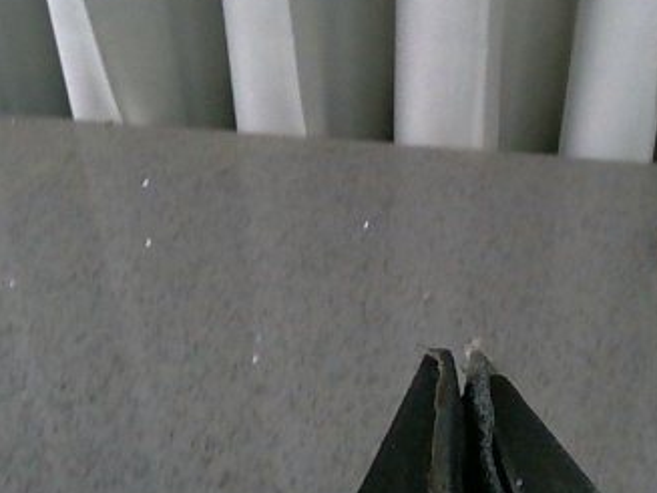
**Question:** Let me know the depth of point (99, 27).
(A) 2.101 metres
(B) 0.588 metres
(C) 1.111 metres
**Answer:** B

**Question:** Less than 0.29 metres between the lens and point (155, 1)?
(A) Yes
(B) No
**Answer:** B

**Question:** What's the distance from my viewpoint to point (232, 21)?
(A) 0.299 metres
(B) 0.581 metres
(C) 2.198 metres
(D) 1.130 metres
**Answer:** B

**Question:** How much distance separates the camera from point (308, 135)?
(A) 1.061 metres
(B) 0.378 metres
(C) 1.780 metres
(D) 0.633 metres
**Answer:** D

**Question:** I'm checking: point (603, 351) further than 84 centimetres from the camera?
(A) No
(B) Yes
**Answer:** A

